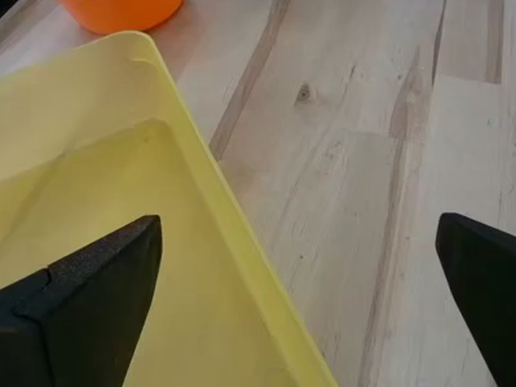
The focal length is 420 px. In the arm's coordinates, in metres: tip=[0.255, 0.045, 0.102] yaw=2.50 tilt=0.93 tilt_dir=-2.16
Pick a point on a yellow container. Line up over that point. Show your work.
Yellow container: at (4, 174)
Where the gripper would land: (300, 327)
Offset right in the image ≈ -0.184 m
Offset up in the image ≈ 0.094 m
Image right, in the arm's axes = (cos(yaw), sin(yaw)) = (cos(2.50), sin(2.50)) = (-0.801, 0.598)
Image up, in the arm's axes = (-sin(yaw), cos(yaw)) = (-0.598, -0.801)
Move = offset right × image right + offset up × image up = -0.184 × (-0.801, 0.598) + 0.094 × (-0.598, -0.801) = (0.091, -0.185) m
Goal = tip + move = (0.255, 0.045) + (0.091, -0.185) = (0.346, -0.140) m
Length of the move = √(0.091² + (-0.185)²) = 0.206 m
Already lined up (within 0.02 m)? 0.206 ≥ 0.02, so no
